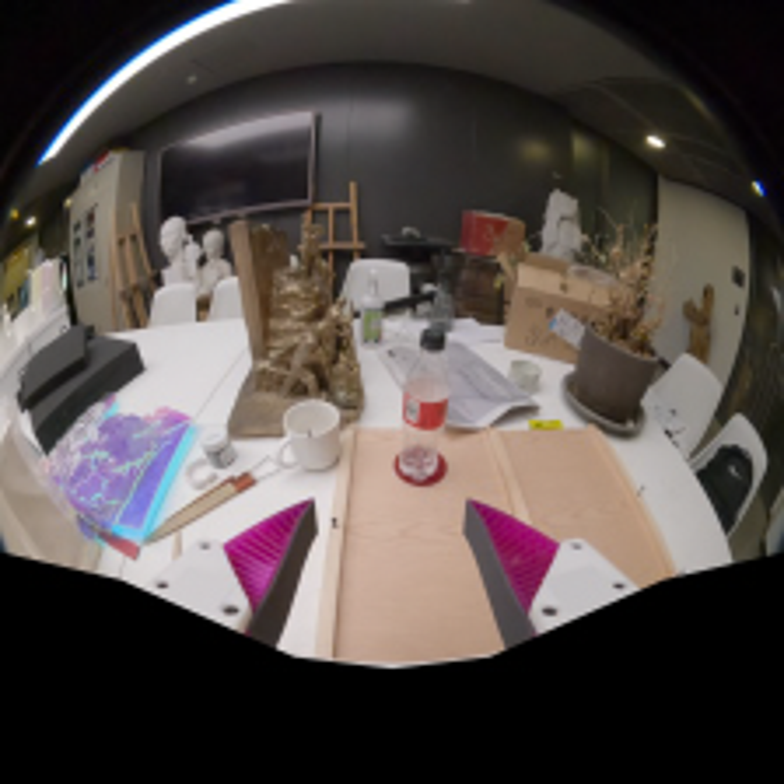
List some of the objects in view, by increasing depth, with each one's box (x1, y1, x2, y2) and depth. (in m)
1. wooden drawing board: [315, 427, 676, 665]; 0.332 m
2. clear plastic bottle: [399, 329, 448, 483]; 0.381 m
3. wooden handled knife: [147, 472, 259, 542]; 0.440 m
4. white mug: [276, 399, 340, 469]; 0.525 m
5. potted dried plant: [574, 220, 665, 424]; 0.541 m
6. cardboard box: [504, 256, 609, 364]; 0.813 m
7. clear plastic bottle: [360, 270, 385, 346]; 0.816 m
8. white chair: [206, 276, 245, 322]; 1.378 m
9. white chair: [147, 284, 196, 329]; 1.435 m
10. white chair: [340, 259, 410, 312]; 1.489 m

